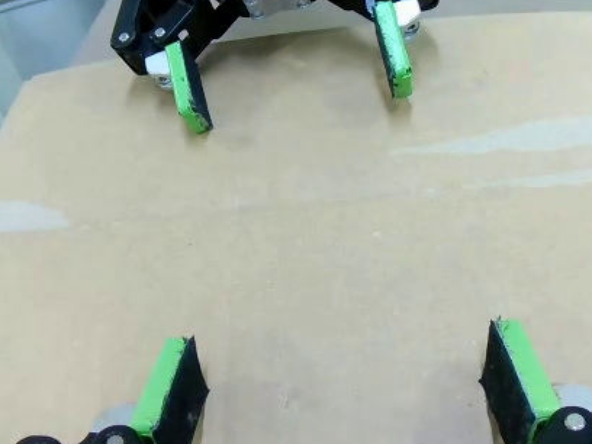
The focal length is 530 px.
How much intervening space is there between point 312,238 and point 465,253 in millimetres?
53

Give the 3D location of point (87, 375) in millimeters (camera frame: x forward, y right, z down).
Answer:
(163, -69, 52)

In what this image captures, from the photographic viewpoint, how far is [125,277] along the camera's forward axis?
18.5 centimetres

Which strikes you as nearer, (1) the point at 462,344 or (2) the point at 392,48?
(1) the point at 462,344

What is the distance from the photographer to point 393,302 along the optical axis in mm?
165

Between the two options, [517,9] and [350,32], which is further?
[517,9]

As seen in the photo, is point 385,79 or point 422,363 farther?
point 385,79

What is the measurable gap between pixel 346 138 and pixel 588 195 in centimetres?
10.0

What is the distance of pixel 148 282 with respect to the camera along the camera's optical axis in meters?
0.183

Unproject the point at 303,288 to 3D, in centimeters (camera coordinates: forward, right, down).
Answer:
(17.3, 0.3, 2.2)

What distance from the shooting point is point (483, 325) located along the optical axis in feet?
0.508

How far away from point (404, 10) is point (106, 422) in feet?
0.640

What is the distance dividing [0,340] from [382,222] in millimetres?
148

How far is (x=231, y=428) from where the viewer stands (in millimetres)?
145

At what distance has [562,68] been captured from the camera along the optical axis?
0.733 feet

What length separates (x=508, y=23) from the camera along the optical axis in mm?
251

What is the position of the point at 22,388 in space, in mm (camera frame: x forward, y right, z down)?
(160, -94, 59)

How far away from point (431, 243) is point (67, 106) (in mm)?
197

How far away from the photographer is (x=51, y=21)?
35.88 inches

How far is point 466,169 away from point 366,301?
0.224ft

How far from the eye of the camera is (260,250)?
0.608 feet

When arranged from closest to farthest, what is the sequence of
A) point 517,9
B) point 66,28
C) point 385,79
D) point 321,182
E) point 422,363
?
point 422,363 < point 321,182 < point 385,79 < point 517,9 < point 66,28

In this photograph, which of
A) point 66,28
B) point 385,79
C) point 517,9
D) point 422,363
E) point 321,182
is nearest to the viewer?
point 422,363
